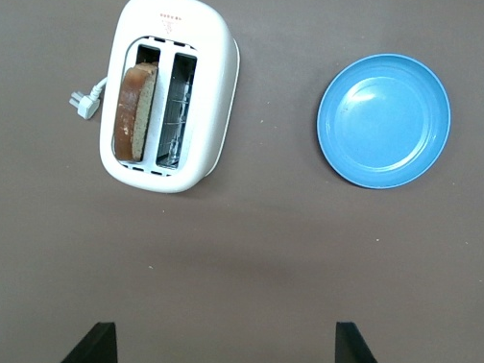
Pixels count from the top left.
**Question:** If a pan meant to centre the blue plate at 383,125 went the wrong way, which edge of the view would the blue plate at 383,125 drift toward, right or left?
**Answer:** right

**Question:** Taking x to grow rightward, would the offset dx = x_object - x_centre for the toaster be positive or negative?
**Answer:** negative

